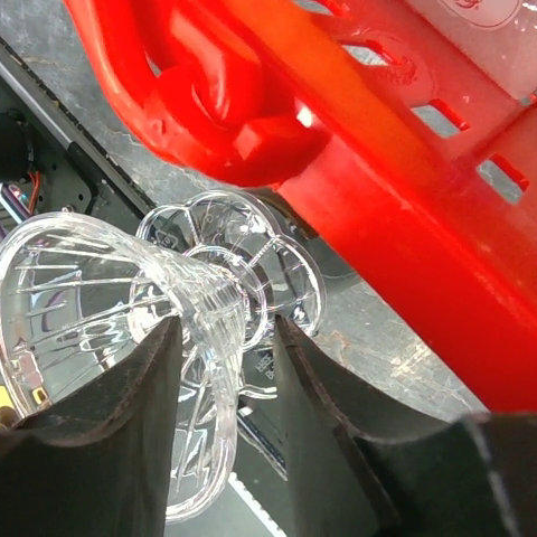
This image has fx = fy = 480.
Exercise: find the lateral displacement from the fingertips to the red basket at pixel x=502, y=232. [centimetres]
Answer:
Approximately 3.9 cm right.
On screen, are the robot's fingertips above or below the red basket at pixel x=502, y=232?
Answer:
In the image, the robot's fingertips are below the red basket at pixel x=502, y=232.
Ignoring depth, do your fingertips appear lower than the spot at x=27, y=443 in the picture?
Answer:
No.
